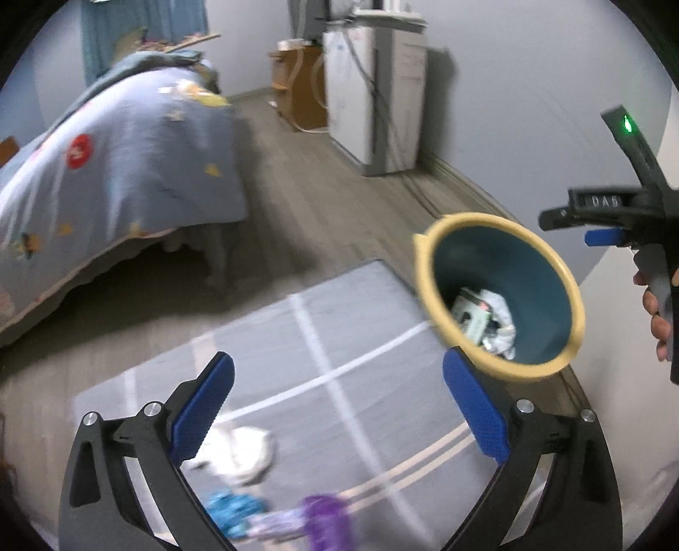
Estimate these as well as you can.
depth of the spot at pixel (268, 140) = 122.3 cm
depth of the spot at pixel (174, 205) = 41.5 cm
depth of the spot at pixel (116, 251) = 45.8 cm
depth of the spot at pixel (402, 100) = 71.7 cm
